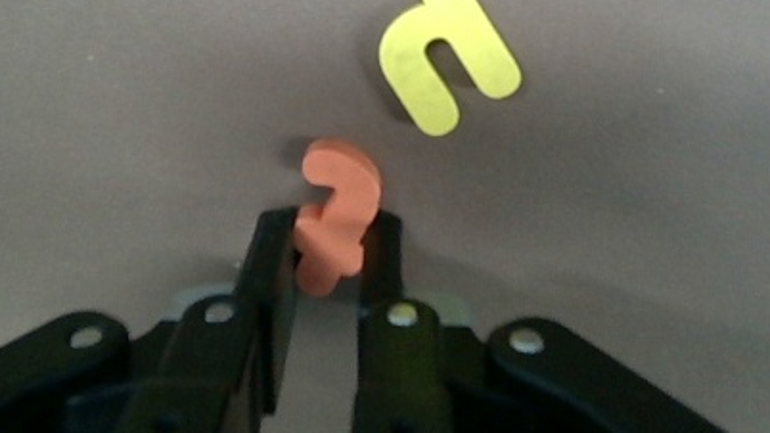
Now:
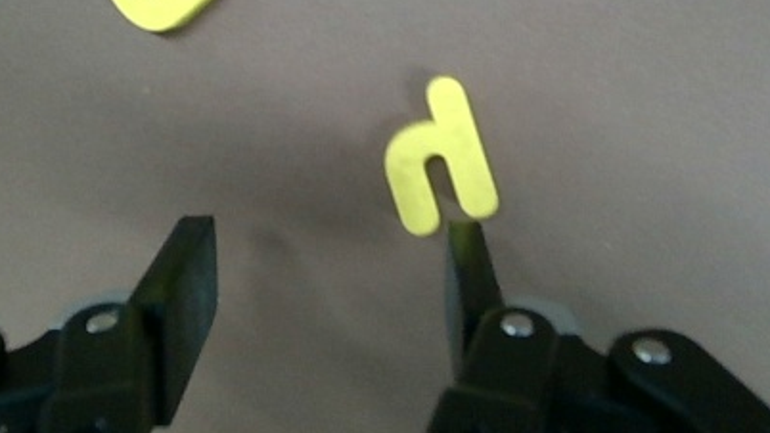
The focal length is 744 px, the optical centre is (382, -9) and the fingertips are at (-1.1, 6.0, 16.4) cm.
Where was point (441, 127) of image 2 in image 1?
[433, 7]
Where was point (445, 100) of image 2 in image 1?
out of view
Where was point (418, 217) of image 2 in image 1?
[434, 116]
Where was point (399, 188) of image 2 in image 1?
[404, 88]
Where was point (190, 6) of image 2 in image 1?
out of view
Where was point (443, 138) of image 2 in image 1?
[439, 19]
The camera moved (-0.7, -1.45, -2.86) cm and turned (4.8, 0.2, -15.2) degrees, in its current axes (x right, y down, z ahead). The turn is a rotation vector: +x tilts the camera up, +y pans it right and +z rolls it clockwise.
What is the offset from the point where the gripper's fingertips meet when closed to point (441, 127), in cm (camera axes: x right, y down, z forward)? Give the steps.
In image 1: (433, 7)
Lens distortion: small
With the camera's turn undone = (433, 7) rotated by (-4.8, -0.2, 15.2) degrees = (416, 81)
Parallax in y = 81 − 127 = -46 px
Pixels from centre = 81 − (-9) = 90 px
Depth = (focal length × move down − pixels from centre × move ahead) / parallax = (744 × (-1.45) − 90 × (-2.86)) / (-46) = (-1078.8 − (-257.4)) / (-46) = -821.4 / (-46) = 17.9 cm
Right of the camera = (x − centre x) × depth / focal length = (441 − 382) × 17.9 / 744 = 1.4 cm
Down from the camera = (y − centre y) × depth / focal length = (127 − (-9)) × 17.9 / 744 = 3.3 cm
From the fingertips = (right, down, depth) − fingertips = (1.4, 3.3, 17.9) − (-1.1, 6.0, 16.4) = (2.5, -2.7, 1.5) cm
Between the fingers? no
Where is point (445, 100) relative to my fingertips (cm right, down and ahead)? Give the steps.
In image 1: out of view, so can't triangulate
Depth ≈ 17.4 cm
Right of the camera = (x − centre x) × depth / focal length = (445 − 382) × 17.4 / 744 = 1.5 cm
Down from the camera = (y − centre y) × depth / focal length = (100 − (-9)) × 17.4 / 744 = 2.5 cm
From the fingertips = (right, down, depth) − fingertips = (1.5, 2.5, 17.4) − (-1.1, 6.0, 16.4) = (2.6, -3.5, 1.0) cm
Between the fingers? no
